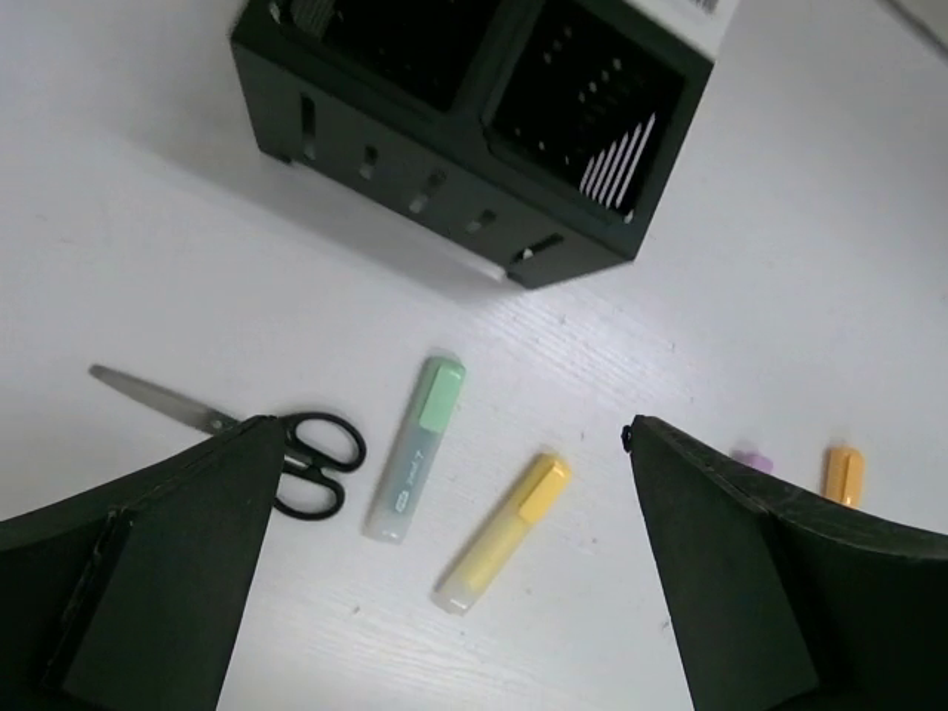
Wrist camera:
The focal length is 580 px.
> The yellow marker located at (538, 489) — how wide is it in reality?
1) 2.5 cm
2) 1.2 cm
1) 2.5 cm
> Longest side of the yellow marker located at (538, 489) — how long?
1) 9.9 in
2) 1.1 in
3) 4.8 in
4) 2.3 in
3) 4.8 in
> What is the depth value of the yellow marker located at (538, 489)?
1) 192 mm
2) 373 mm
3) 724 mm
2) 373 mm
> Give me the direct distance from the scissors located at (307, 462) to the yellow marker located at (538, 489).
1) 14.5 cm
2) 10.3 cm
1) 14.5 cm
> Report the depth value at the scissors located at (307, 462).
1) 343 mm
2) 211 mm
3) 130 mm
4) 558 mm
1) 343 mm
